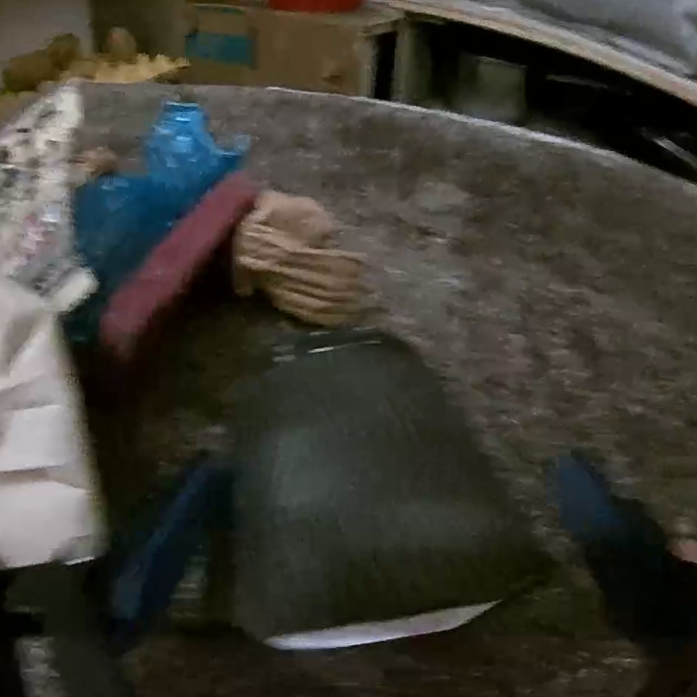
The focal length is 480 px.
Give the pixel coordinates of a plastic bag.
(167, 175)
